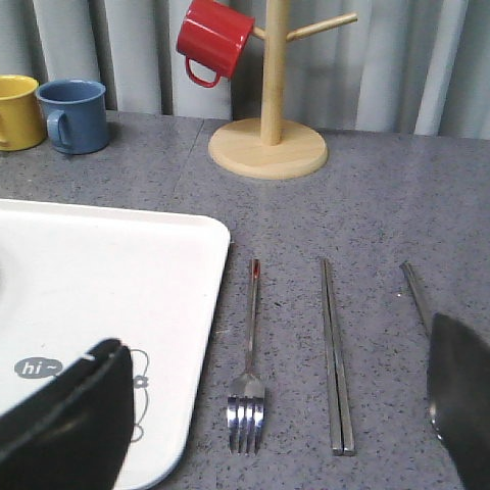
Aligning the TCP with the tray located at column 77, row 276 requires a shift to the left.
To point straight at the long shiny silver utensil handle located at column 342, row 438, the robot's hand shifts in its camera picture down.
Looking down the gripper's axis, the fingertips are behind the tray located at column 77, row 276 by 28.4 centimetres.
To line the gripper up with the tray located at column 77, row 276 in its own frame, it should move 17.0 centimetres left and 11.1 centimetres down.
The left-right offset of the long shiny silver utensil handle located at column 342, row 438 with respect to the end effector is 3.9 centimetres right.
